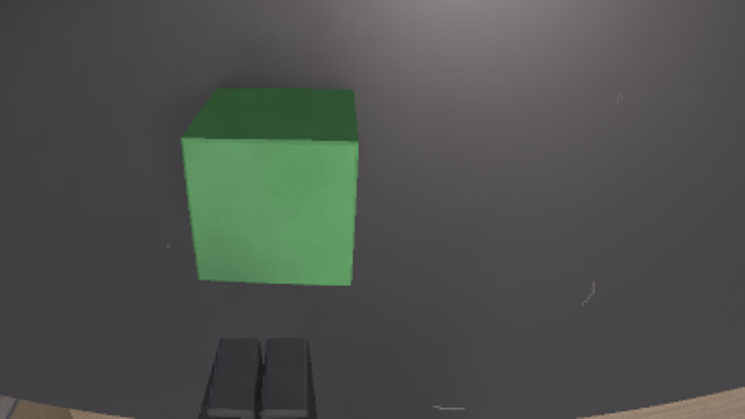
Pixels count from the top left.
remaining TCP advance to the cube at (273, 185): 38 mm
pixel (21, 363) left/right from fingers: 136 mm to the left
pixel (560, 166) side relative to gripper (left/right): Right
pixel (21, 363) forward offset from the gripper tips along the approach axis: 85 mm
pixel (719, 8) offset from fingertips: 146 mm to the right, 65 mm up and 72 mm forward
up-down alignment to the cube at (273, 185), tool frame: 18 mm up
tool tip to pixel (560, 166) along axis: 74 mm
